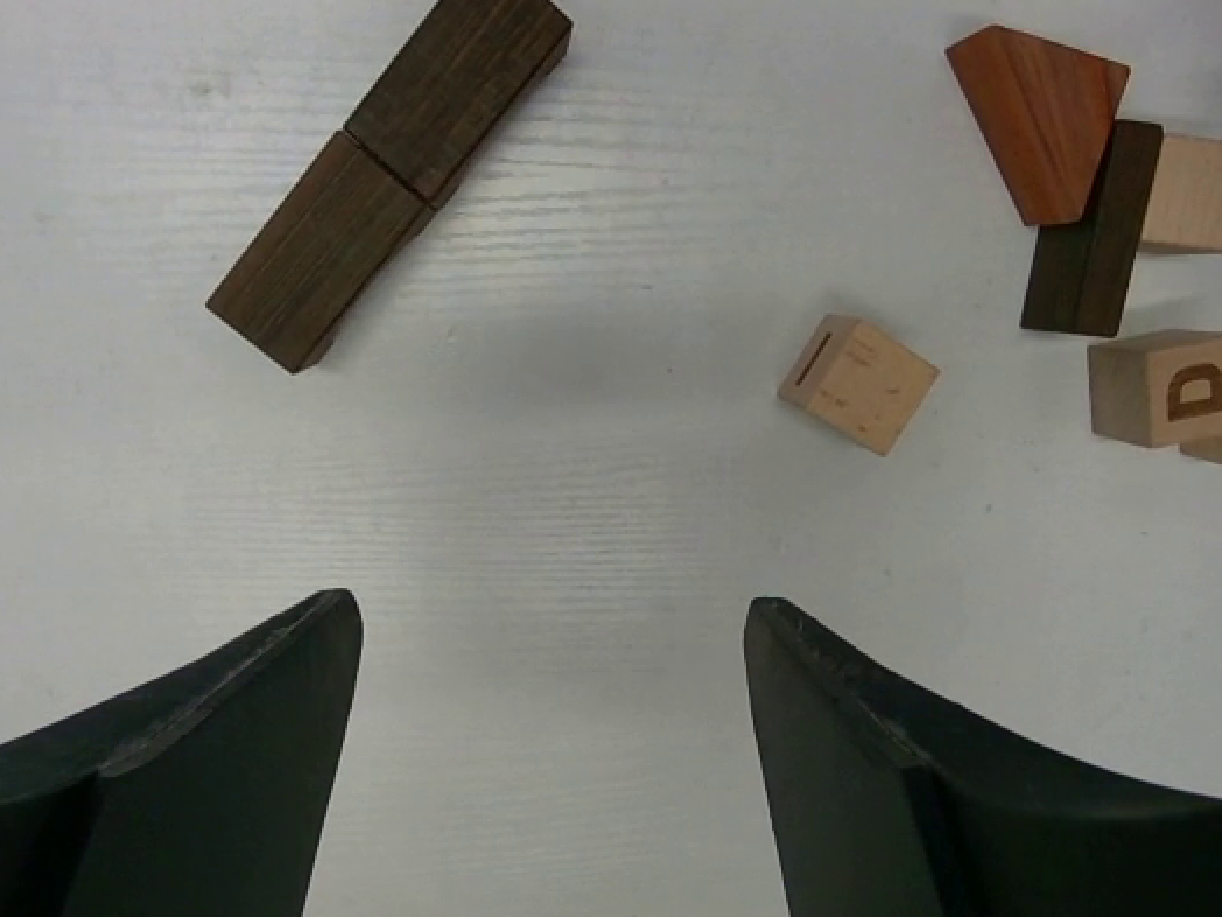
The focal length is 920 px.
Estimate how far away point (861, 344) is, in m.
0.26
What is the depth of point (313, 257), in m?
0.24
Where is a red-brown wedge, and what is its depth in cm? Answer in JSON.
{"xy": [1038, 117], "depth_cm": 24.6}
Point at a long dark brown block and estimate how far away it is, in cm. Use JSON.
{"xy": [390, 157], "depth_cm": 23.5}
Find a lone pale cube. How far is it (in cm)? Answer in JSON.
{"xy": [859, 383], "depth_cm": 25.9}
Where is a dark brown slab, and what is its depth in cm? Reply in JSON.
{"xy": [1092, 227], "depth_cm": 25.5}
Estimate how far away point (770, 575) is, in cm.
30.2
